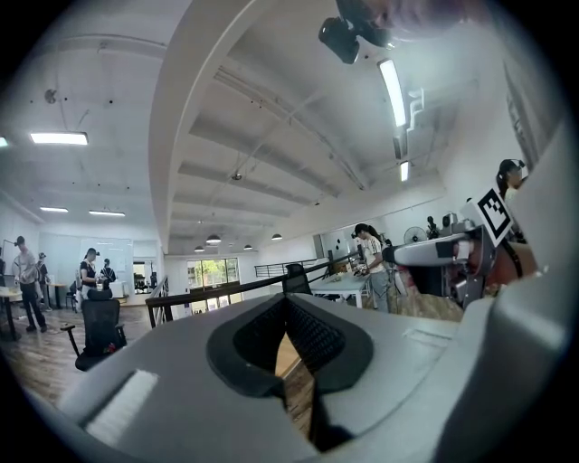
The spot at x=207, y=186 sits 4.0m from the camera.
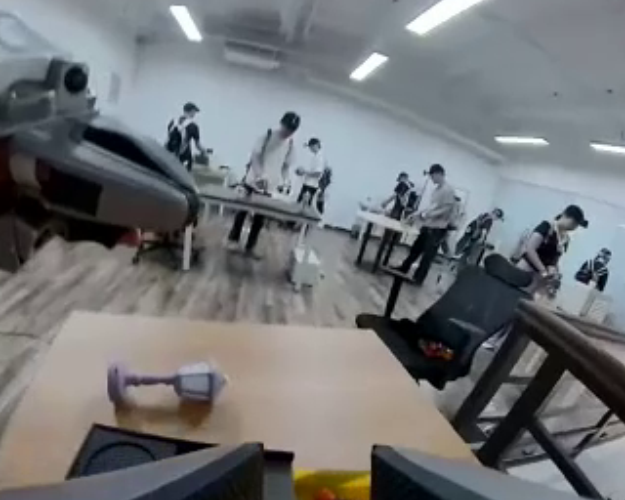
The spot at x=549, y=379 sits 0.5m from the camera.
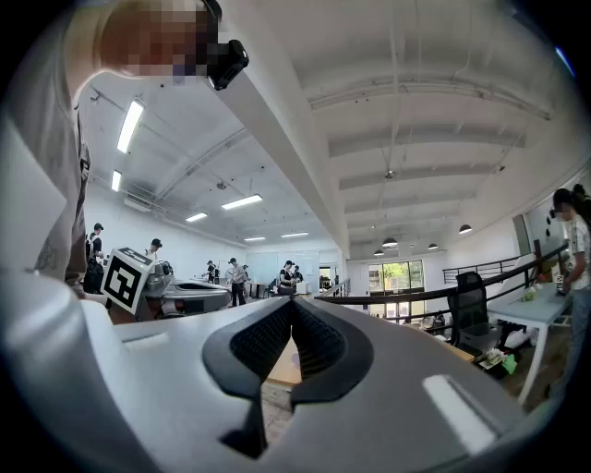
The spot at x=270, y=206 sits 5.3m from the camera.
